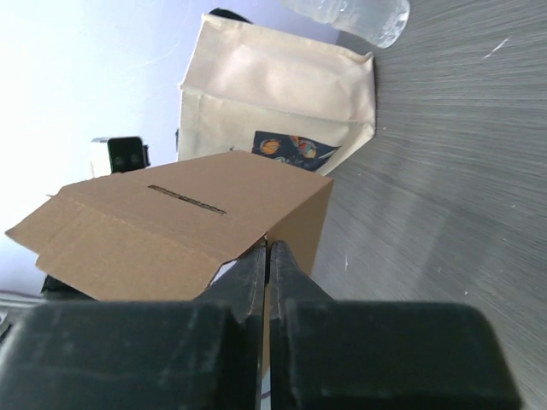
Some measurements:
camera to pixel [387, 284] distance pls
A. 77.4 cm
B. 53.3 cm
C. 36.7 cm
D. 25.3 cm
C
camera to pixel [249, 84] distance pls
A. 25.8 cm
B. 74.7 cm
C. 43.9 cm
C
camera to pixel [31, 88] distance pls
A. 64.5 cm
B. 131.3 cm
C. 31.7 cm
A
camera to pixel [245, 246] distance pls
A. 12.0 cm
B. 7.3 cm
A
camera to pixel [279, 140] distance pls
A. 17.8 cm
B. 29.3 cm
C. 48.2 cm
C
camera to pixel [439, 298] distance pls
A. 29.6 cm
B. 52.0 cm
A
